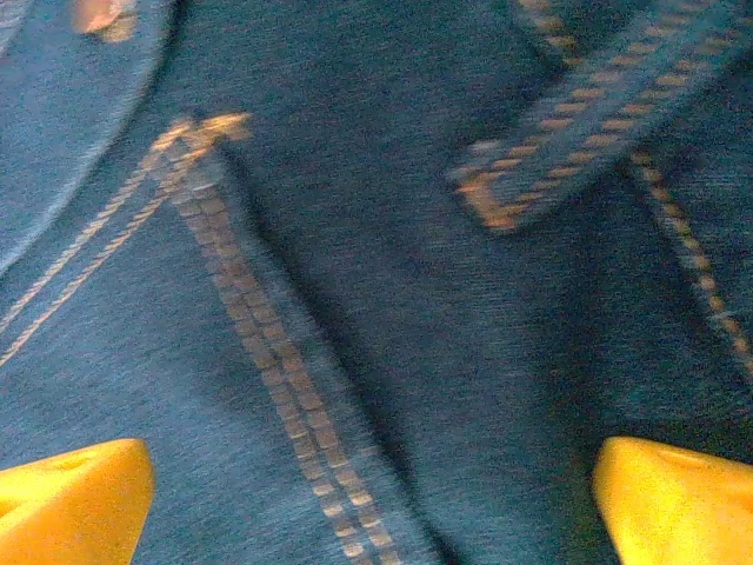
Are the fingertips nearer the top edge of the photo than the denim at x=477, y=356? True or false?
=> false
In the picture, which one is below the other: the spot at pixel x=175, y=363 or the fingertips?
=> the fingertips
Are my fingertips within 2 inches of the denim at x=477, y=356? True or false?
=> true
